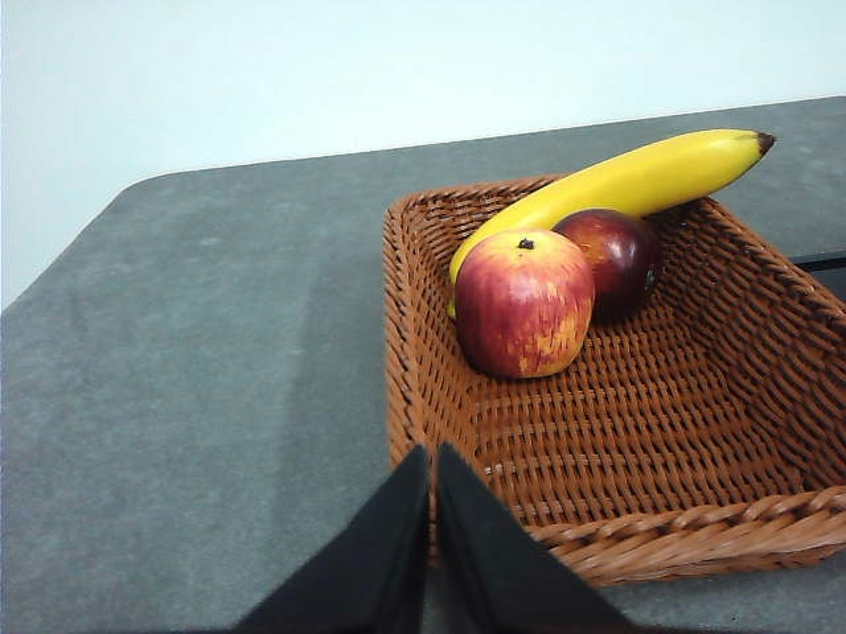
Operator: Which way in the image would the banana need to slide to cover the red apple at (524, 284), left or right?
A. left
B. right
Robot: A.
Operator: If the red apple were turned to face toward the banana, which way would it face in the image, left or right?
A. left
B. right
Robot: B.
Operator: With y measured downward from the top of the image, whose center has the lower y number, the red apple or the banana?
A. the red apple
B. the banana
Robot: B.
